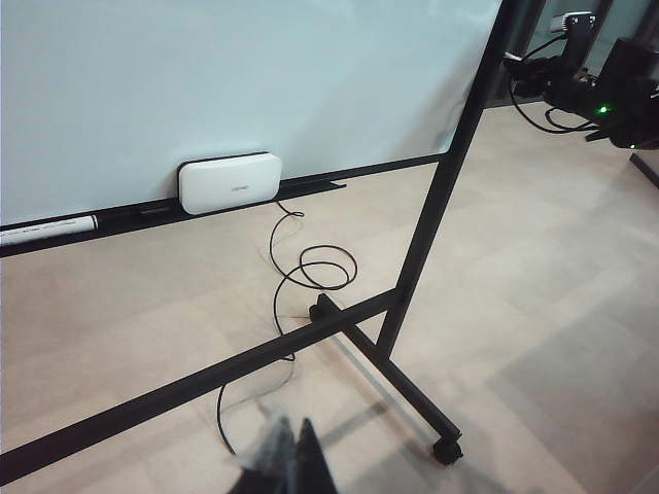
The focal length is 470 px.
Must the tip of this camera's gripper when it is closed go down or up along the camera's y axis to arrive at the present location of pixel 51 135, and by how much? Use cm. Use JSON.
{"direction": "up", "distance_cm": 14.2}

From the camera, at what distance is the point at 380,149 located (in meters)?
0.735

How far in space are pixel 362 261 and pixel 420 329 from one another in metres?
0.360

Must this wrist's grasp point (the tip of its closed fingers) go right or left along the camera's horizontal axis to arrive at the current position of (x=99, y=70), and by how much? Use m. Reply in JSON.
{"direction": "left", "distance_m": 0.209}

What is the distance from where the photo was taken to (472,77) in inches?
30.69

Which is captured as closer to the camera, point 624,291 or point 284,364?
point 284,364

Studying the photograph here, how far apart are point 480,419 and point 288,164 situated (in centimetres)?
91.9

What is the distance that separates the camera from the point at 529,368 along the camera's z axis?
55.01 inches

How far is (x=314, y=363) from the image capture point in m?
1.270

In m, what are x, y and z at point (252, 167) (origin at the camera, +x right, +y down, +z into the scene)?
(-0.104, -0.098, 0.566)

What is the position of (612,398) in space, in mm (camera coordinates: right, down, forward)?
(792, 437, 1360)

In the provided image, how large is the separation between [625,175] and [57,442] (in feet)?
10.631

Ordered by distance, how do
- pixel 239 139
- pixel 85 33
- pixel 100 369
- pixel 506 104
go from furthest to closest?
pixel 506 104 > pixel 100 369 > pixel 239 139 > pixel 85 33

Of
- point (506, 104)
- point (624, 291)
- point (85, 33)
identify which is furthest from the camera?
point (506, 104)

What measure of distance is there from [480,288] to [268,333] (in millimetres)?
803

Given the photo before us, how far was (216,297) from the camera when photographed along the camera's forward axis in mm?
1411

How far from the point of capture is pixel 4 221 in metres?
0.450

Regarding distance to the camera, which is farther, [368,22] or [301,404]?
[301,404]

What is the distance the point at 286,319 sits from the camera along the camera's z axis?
138.8 cm

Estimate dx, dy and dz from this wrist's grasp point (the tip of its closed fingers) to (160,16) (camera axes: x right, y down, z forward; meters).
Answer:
(-0.156, -0.252, 0.340)

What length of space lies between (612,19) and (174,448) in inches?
170.04

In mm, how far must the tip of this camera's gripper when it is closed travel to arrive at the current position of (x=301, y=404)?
1121

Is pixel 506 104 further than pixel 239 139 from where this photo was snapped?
Yes

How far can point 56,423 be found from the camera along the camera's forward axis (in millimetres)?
1013

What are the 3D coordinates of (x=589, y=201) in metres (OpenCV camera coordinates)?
(1.335, -0.250, 2.500)

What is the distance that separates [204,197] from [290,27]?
214 mm

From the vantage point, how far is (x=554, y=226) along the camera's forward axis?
2.188m
